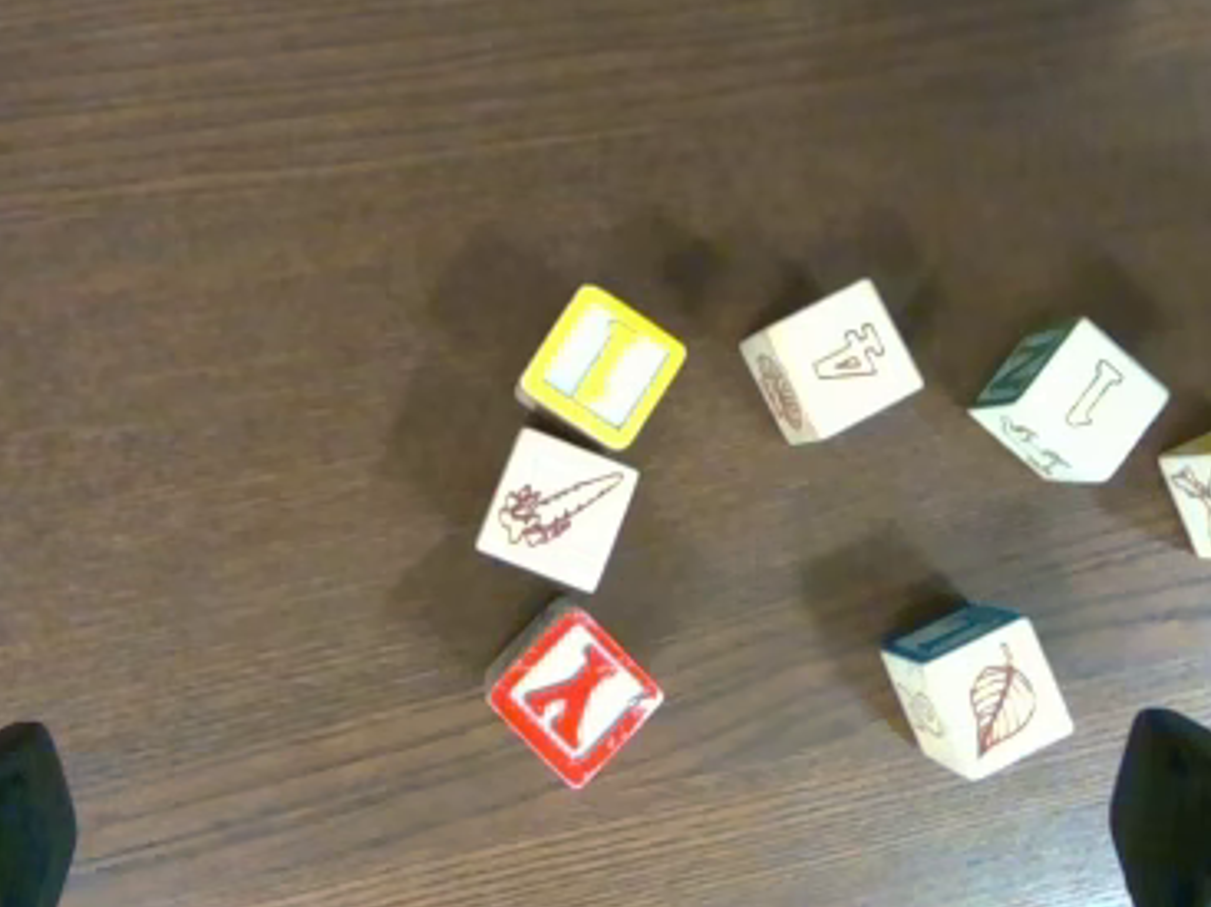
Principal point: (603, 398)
What is the position of the red drawing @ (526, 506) in inches, measured from the camera along the axes x right, y down, z forward?
-0.7, 1.0, 9.7
